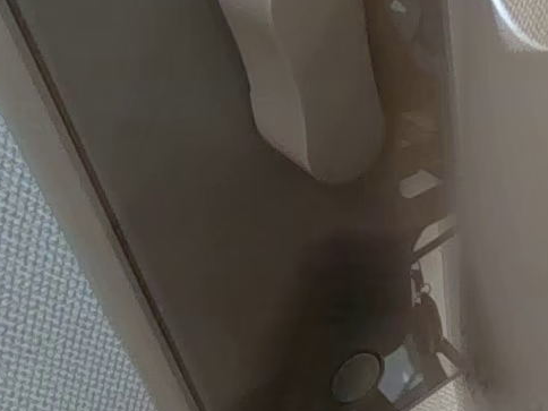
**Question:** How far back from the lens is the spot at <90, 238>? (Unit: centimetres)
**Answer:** 14.0 cm

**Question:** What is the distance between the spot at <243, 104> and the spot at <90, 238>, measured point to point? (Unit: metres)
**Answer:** 0.037 m

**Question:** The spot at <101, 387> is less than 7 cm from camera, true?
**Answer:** no

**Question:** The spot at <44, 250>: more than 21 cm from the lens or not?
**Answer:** no

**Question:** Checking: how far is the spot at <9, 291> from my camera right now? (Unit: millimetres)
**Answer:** 141 mm

